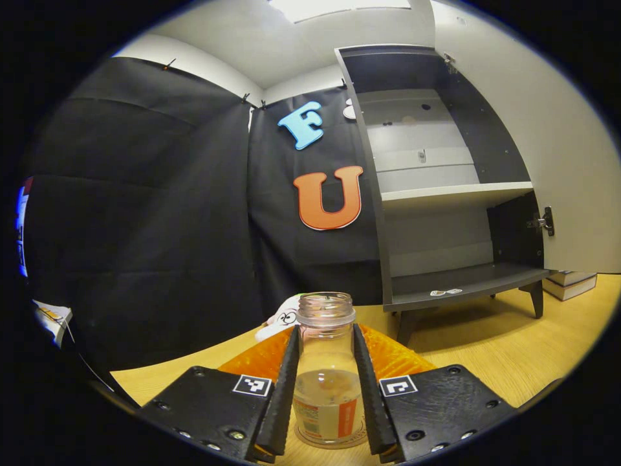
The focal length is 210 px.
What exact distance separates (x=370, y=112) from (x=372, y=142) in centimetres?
14.9

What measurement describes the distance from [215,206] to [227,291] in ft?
1.270

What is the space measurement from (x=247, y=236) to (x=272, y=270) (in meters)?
0.196

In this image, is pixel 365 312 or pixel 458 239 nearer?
pixel 458 239

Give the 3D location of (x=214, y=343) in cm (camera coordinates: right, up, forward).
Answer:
(-40.4, -50.2, 66.4)

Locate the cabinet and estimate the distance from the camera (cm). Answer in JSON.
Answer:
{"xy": [457, 191], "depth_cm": 25.9}

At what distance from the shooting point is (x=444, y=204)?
344mm

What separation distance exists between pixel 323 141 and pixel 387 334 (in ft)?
2.905

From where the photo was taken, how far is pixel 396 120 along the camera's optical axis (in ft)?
1.860

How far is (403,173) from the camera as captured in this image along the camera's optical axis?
560 mm

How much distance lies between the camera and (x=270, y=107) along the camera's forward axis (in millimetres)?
1006

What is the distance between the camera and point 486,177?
415 mm

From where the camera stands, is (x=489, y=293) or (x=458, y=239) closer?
(x=489, y=293)

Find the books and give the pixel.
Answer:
(568, 279)

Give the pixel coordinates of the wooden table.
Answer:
[502,349]

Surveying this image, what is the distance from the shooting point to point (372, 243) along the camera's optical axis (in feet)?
2.316

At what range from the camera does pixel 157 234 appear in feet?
1.980

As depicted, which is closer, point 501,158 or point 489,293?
point 489,293

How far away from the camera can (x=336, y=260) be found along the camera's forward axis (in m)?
0.763

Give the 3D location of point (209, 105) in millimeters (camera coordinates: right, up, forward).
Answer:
(-521, 710, 752)
